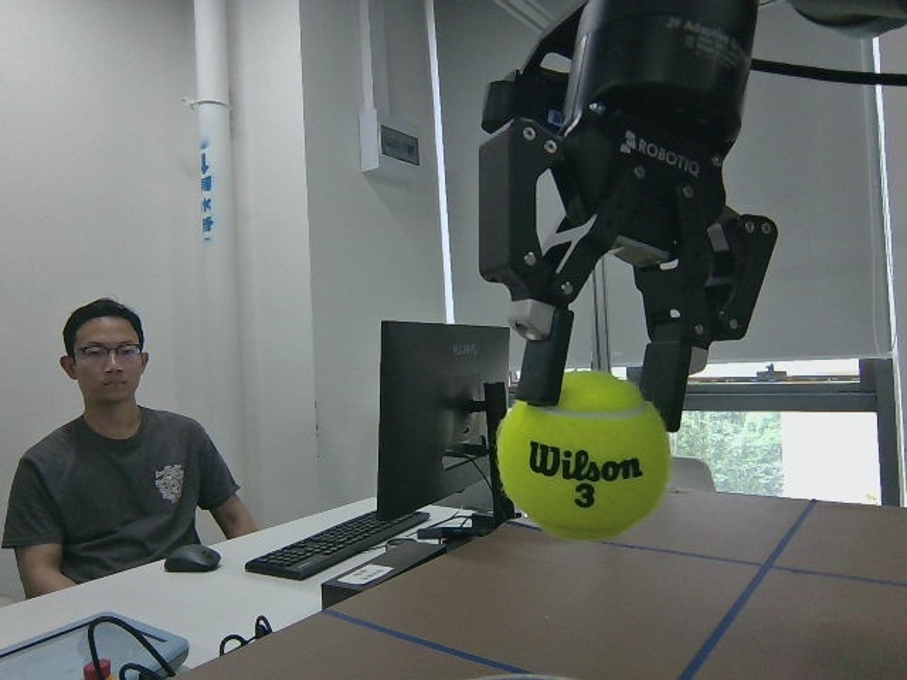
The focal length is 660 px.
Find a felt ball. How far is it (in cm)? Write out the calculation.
Location: (584, 463)
Endpoints: (511, 499), (659, 415)
Apparent span = sqrt((659 - 511)**2 + (499 - 415)**2) = 170 px
Real span ~ 6.6 cm
Distance = focal length * real span / apparent span = 660 * 6.6 / 170 = 25.6 cm
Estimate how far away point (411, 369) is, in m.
1.087
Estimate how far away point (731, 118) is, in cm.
26.6
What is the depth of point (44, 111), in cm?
217.8
